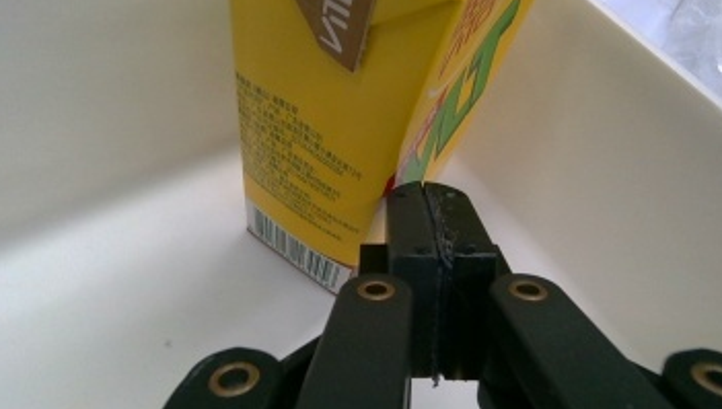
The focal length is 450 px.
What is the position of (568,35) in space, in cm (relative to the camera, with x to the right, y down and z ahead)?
(5.9, -4.8, 12.4)

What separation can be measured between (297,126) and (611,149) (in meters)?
0.091

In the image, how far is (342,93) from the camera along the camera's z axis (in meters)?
0.088

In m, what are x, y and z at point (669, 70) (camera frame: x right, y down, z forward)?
(0.077, -0.033, 0.108)

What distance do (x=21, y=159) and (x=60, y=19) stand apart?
4.2cm

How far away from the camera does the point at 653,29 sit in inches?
10.46

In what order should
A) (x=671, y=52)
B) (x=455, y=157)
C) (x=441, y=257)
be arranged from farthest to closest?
(x=671, y=52), (x=455, y=157), (x=441, y=257)

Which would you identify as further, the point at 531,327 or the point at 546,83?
the point at 546,83

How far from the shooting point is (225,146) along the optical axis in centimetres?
16.6

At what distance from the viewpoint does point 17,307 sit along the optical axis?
0.433ft

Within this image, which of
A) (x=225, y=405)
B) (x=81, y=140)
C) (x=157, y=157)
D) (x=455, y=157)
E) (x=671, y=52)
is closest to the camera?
(x=225, y=405)

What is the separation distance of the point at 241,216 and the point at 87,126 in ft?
0.171

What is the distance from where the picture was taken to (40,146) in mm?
125

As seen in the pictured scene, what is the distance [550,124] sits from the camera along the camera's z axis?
14.1cm

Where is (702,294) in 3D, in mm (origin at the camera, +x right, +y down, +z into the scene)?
(98, 26, 122)

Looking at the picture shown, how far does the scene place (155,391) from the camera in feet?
0.409

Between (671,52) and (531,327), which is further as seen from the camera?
(671,52)

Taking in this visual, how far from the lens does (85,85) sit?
12.1cm

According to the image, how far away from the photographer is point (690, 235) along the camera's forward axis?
0.389ft

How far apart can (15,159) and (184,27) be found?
0.189 feet

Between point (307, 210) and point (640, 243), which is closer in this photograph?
point (307, 210)

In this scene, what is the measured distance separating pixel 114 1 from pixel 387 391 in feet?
0.368

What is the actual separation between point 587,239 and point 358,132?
97 millimetres
